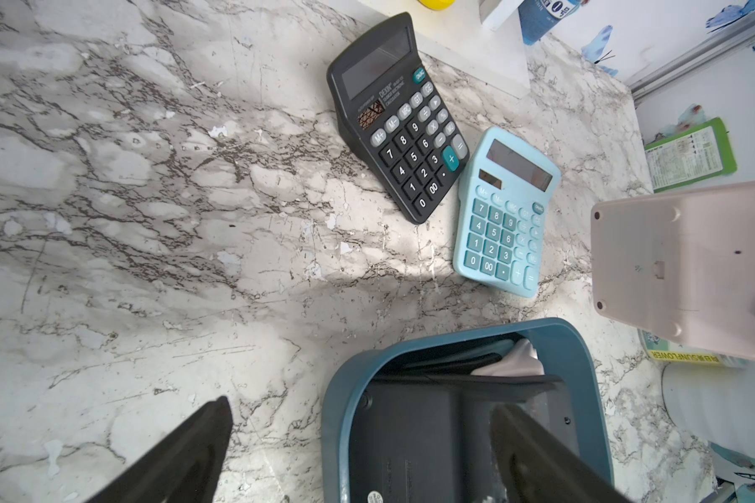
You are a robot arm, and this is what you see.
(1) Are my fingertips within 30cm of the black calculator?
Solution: Yes.
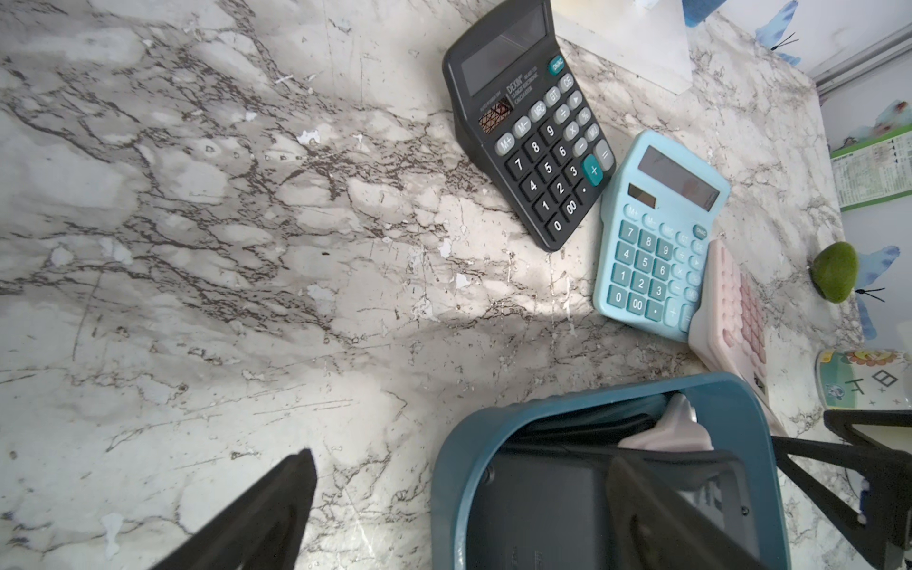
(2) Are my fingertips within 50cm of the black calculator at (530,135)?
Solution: Yes.
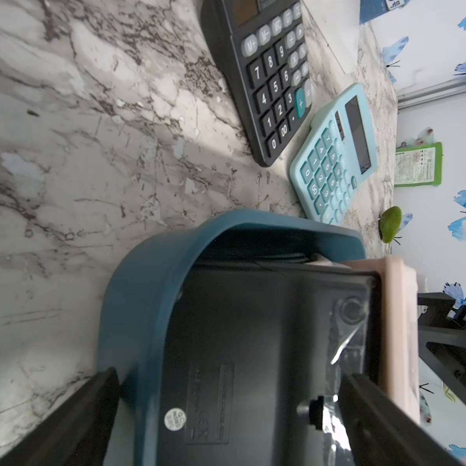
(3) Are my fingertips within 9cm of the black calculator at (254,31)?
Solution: No.
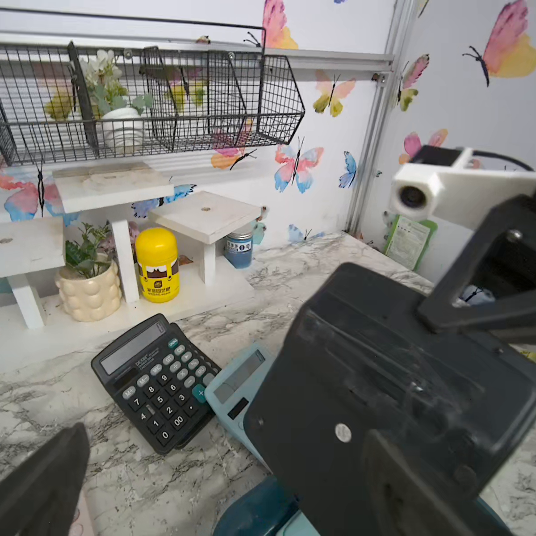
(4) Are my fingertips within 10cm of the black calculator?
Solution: No.
